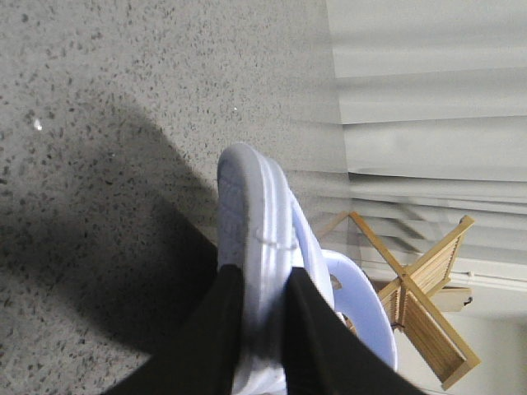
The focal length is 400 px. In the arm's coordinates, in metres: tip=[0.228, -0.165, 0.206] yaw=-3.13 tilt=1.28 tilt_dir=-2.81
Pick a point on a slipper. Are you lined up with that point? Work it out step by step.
Slipper: at (256, 206)
Spot straight below the gripper: (32, 267)
Gap right in the picture ≈ -0.008 m (as if seen from straight overhead; perspective puts the point's pixel right of the landing spot)
Gap up in the picture ≈ 0.026 m
Picture right, in the arm's axes = (cos(yaw), sin(yaw)) = (cos(-3.13), sin(-3.13)) = (-1.000, -0.012)
Picture up, in the arm's axes = (-sin(yaw), cos(yaw)) = (0.012, -1.000)
Move = gap right · picture right + gap up · picture up = -0.008 · (-1.000, -0.012) + 0.026 · (0.012, -1.000) = (0.008, -0.026) m
Target = tip + move = (0.228, -0.165) + (0.008, -0.026) = (0.236, -0.191) m
Length of the move = √(0.008² + (-0.026)²) = 0.027 m
Lined up (within 0.02 m)? 0.027 ≥ 0.02, so no
